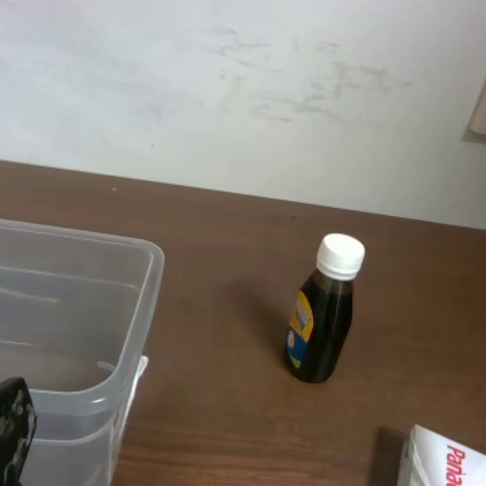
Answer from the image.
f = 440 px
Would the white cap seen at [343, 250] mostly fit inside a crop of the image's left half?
No.
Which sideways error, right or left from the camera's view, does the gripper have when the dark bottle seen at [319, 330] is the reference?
Left.
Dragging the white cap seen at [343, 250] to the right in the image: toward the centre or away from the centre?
Away from the centre.
